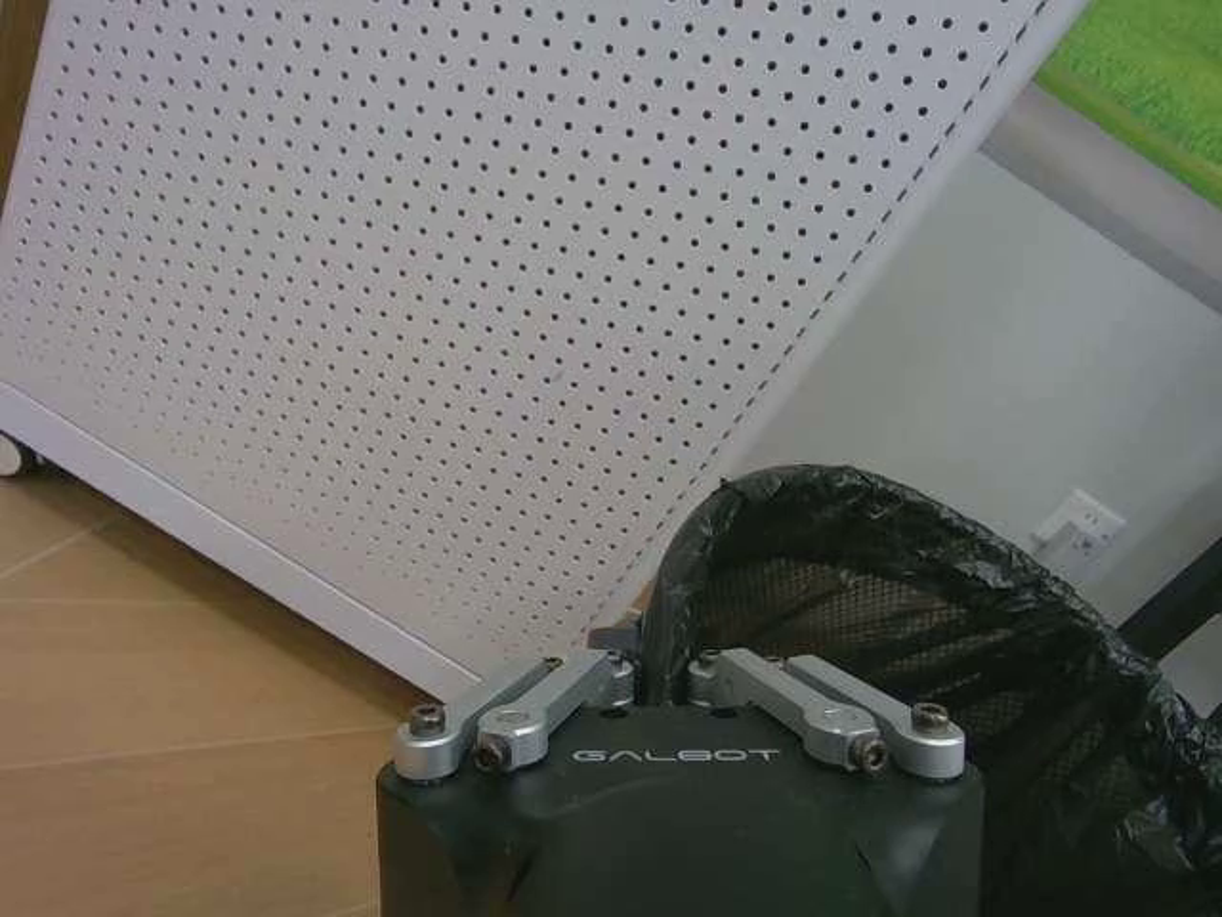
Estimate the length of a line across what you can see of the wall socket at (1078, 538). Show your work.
True size ≈ 8.0 cm
Endpoints: (1051, 516), (1100, 555)
Size in pixels = √((1100 - 1051)² + (555 - 516)²) = 63 px
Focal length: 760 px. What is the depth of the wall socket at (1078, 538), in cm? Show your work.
Distance = focal length × true size / size in pixels = 760 × 8.0 / 63 = 96.5 cm
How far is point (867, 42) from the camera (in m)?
0.413
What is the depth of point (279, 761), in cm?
57.3
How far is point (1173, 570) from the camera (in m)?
1.009
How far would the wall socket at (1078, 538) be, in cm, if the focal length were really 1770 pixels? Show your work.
Distance = focal length × true size / size in pixels = 1770 × 8.0 / 63 = 224.8 cm
